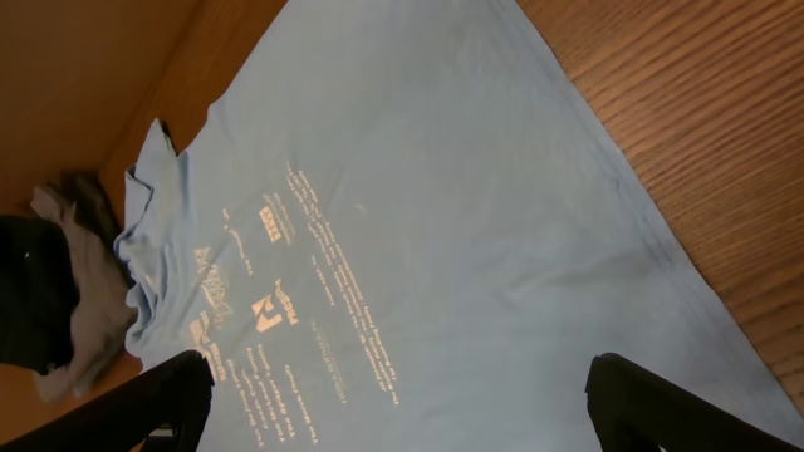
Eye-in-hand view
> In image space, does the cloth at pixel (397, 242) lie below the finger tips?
No.
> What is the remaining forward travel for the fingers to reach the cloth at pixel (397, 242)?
Estimated 252 millimetres.
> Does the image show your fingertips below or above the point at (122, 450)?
In the image, the fingertips are above the point at (122, 450).
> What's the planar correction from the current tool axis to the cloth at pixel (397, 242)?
You'd move 2 millimetres to the left and 95 millimetres down.
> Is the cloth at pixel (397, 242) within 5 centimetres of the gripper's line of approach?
no
